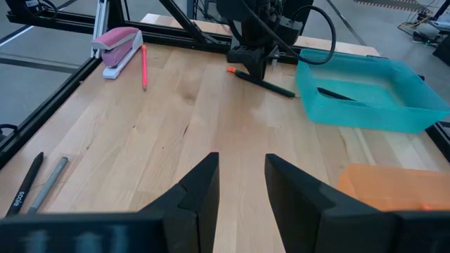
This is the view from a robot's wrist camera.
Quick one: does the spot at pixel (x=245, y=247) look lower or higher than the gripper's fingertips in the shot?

lower

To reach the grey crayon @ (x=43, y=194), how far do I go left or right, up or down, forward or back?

0.25 metres to the left / 0.13 metres down / 0.14 metres forward

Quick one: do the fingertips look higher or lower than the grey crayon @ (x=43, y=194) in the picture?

higher

